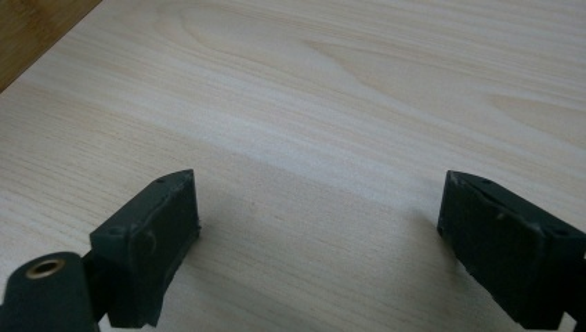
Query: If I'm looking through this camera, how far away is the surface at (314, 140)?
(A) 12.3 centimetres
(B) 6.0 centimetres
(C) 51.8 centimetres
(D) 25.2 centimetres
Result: (A) 12.3 centimetres
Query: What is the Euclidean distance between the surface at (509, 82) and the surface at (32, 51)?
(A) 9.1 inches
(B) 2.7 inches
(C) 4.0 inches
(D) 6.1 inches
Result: (A) 9.1 inches
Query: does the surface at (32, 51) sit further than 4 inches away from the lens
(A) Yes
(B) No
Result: (A) Yes
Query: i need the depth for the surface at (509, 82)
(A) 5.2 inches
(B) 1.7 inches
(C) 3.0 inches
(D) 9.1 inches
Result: (A) 5.2 inches
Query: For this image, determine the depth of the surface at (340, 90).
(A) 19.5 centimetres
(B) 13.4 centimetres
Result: (B) 13.4 centimetres
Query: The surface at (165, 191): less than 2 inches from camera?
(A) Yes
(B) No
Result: (B) No
